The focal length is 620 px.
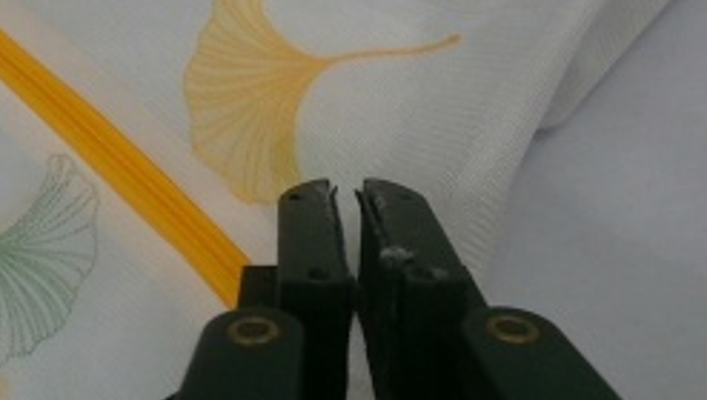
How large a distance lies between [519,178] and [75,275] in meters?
0.104

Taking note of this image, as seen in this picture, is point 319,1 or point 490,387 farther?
point 319,1

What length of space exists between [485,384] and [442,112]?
0.068 m

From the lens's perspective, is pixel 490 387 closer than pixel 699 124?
Yes

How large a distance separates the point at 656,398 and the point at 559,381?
0.217 ft

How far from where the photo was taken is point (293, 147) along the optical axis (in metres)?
0.133

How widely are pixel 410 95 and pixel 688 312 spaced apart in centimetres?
6.7

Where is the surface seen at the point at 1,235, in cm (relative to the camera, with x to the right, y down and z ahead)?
(-9.0, 0.9, 15.3)

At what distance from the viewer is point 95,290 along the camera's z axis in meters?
0.143

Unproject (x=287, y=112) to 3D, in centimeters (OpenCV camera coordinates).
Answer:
(-1.5, -1.9, 13.6)

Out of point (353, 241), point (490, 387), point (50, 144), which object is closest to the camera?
point (490, 387)

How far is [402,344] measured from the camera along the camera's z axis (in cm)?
7.8

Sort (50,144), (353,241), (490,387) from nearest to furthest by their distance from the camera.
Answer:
(490,387) → (353,241) → (50,144)

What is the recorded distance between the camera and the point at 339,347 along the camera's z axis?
7.9 centimetres

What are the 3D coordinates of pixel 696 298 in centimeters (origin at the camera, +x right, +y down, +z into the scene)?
(6.4, 1.9, 12.0)

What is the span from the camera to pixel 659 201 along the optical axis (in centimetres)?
12.6

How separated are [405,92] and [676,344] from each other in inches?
2.75

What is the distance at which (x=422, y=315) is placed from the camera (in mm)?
77

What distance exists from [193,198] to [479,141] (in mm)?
68

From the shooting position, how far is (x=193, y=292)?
0.437 ft

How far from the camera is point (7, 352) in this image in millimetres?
142

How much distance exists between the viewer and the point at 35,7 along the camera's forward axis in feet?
0.563
